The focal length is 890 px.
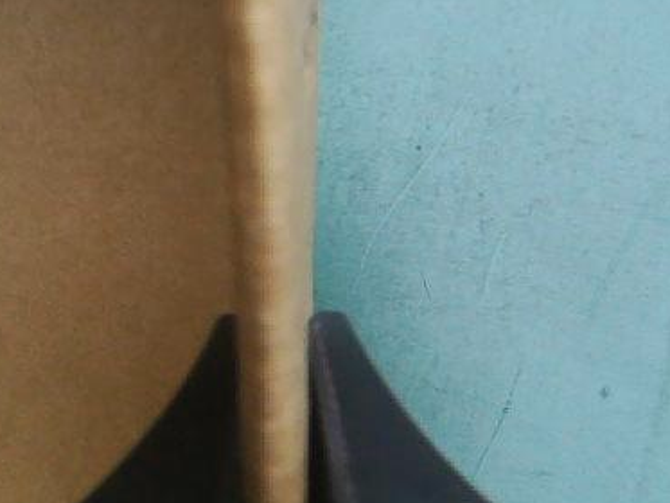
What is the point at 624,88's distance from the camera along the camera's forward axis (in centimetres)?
37.1

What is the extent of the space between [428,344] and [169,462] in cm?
27.8

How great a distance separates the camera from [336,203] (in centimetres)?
36.6

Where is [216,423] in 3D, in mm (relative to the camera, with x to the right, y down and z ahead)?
(-12, 17, 92)

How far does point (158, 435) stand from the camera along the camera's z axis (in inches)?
3.48

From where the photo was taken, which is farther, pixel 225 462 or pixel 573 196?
pixel 573 196

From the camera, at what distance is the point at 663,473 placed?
35.1cm

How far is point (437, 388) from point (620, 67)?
152 mm

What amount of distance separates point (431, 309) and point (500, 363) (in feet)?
0.106

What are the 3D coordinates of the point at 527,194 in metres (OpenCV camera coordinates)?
(0.077, -0.023, 0.366)

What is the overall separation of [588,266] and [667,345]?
0.040 m

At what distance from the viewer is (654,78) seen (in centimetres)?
37.2

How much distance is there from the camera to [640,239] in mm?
363

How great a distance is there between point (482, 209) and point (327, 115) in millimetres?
74

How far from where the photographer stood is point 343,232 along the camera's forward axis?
364 mm

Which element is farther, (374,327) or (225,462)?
(374,327)

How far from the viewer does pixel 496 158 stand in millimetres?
368

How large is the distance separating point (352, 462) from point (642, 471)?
29.2 cm

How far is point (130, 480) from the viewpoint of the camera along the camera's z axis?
0.080 meters

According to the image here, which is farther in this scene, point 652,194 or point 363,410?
point 652,194

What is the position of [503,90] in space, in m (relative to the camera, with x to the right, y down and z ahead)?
(0.070, -0.067, 0.372)
